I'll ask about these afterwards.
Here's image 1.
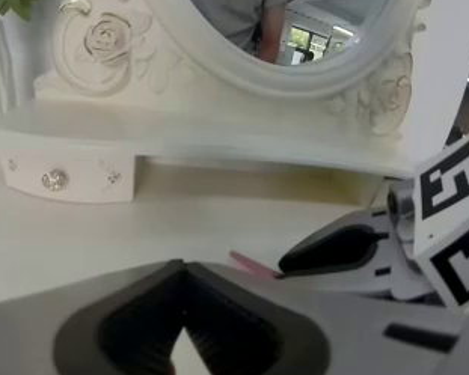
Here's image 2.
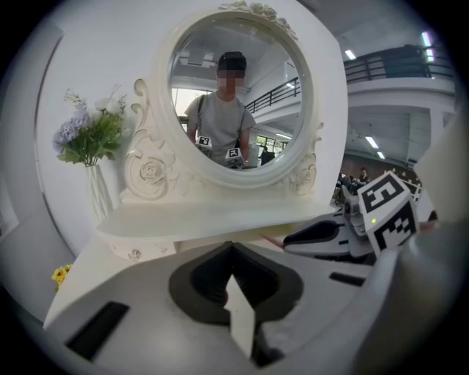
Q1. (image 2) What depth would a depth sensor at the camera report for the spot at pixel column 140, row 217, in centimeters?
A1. 20.7

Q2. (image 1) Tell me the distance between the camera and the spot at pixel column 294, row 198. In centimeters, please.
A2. 37.6

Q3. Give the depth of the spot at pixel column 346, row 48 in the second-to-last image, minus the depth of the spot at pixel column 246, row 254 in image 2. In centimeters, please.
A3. 27.0

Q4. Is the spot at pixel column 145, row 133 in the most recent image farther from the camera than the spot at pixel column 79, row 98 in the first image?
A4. nope

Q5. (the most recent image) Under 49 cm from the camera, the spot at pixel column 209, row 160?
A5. yep

